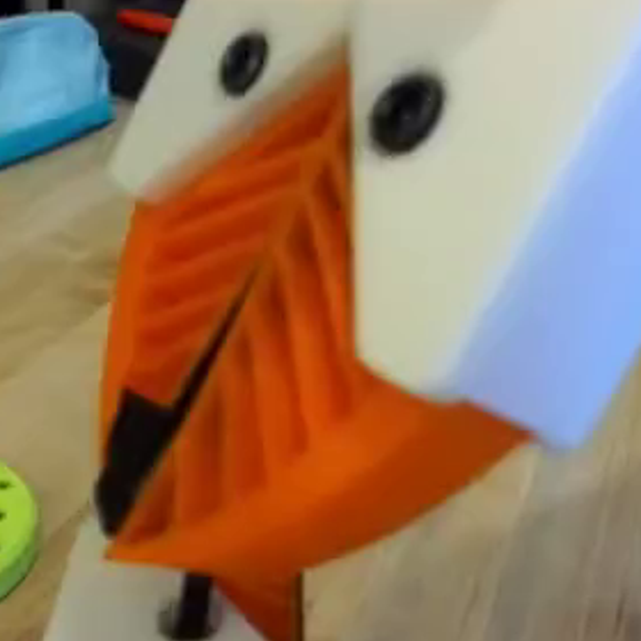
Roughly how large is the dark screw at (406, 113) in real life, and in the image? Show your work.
Actual span ~ 1.1 cm
Opposite edges: (376, 144), (439, 81)
Span in pixels = sqrt((439 - 376)**2 + (144 - 81)**2) = 89 px
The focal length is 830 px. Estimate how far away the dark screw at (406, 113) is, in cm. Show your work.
Depth = focal length * actual span / span in pixels = 830 * 1.1 / 89 = 10.3 cm
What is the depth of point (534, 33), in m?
0.099
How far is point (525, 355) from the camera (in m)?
0.103
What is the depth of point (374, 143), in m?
0.112
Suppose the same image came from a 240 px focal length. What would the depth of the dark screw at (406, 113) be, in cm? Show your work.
Depth = focal length * actual span / span in pixels = 240 * 1.1 / 89 = 3.0 cm
